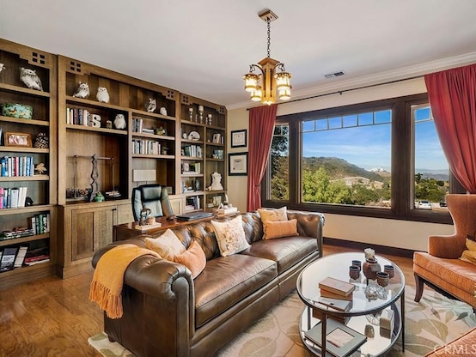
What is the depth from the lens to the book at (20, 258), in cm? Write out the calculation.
Edges: (24, 246), (17, 267)
Real size parallel to the image plane ≈ 26.7 cm
Size in pixels = √((24 - 17)² + (267 - 246)²) = 22 px
Focal length ≈ 250 px
Depth = focal length × real size / size in pixels = 250 × 26.7 / 22 = 303.4 cm
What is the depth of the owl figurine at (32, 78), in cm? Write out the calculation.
Edges: (19, 78), (40, 78)
Real size parallel to the image plane ≈ 25.0 cm
Size in pixels = 40 - 19 = 21 px
Depth = focal length × real size / size in pixels = 250 × 25.0 / 21 = 297.6 cm
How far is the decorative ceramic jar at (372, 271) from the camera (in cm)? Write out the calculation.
Edges: (372, 261), (372, 280)
Real size parallel to the image plane ≈ 14.7 cm
Size in pixels = 280 - 261 = 19 px
Depth = focal length × real size / size in pixels = 250 × 14.7 / 19 = 193.4 cm
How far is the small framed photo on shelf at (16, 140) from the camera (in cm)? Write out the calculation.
Edges: (4, 138), (31, 140)
Real size parallel to the image plane ≈ 32.2 cm
Size in pixels = √((31 - 4)² + (140 - 138)²) = 27 px
Depth = focal length × real size / size in pixels = 250 × 32.2 / 27 = 298.1 cm
